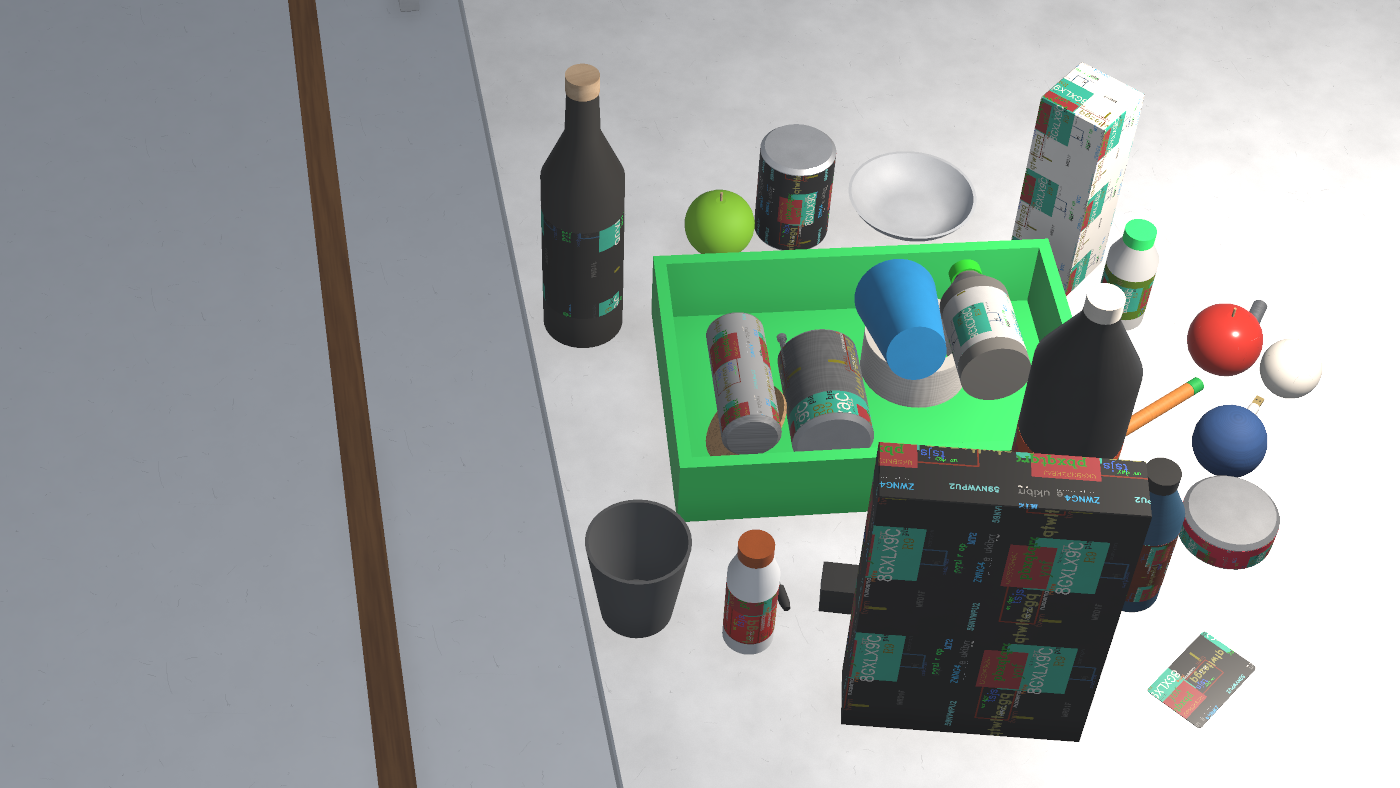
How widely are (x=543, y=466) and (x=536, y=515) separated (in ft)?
0.304

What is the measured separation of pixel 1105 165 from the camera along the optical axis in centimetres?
193.0

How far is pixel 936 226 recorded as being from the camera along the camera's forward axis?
2097mm

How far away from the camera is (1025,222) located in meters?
2.015

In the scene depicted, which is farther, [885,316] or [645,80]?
[645,80]

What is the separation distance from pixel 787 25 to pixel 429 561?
3.355 feet

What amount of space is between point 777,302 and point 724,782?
1.727ft

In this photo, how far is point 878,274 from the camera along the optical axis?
1885mm

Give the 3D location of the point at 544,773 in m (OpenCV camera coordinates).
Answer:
(-0.204, 0.497, 2.717)

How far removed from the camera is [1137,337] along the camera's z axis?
2009 millimetres

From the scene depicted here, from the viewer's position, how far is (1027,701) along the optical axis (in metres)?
1.659

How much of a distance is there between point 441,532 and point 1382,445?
145.8 centimetres

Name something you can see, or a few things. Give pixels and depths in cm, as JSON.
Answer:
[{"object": "can", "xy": [1229, 522], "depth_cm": 181.5}, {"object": "ball", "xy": [1291, 368], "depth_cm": 192.3}]

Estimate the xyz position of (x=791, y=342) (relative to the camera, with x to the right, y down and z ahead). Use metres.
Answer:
(0.084, -0.047, 1.896)

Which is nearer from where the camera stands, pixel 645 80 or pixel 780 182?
pixel 780 182

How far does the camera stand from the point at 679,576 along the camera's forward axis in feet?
5.567

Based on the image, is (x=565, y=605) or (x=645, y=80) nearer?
(x=645, y=80)

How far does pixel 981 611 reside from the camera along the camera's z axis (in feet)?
5.163
